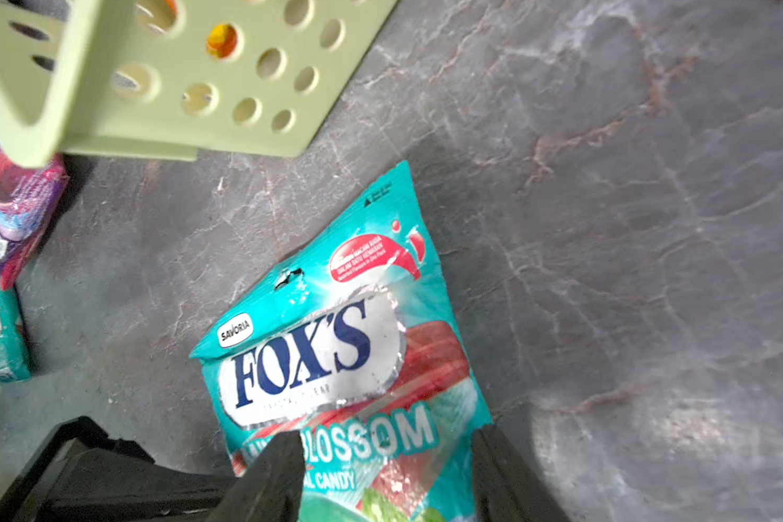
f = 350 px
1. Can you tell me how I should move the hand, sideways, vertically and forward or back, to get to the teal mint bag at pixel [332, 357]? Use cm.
1.8 cm to the left, then 1.2 cm up, then 2.4 cm forward.
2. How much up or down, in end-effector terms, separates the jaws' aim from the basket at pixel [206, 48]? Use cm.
9.1 cm up.
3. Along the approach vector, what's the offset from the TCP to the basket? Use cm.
Around 2.7 cm.
